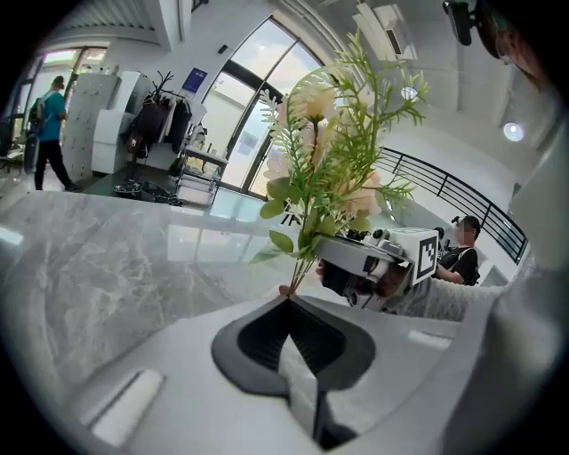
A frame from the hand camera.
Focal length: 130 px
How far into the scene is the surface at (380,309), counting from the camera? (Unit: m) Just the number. 0.156
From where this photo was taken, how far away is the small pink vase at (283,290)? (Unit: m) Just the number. 0.178
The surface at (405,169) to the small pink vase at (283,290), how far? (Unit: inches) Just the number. 194.6
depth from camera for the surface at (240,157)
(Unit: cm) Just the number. 295.9
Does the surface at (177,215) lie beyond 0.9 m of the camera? No
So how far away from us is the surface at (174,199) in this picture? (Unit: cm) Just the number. 158.1
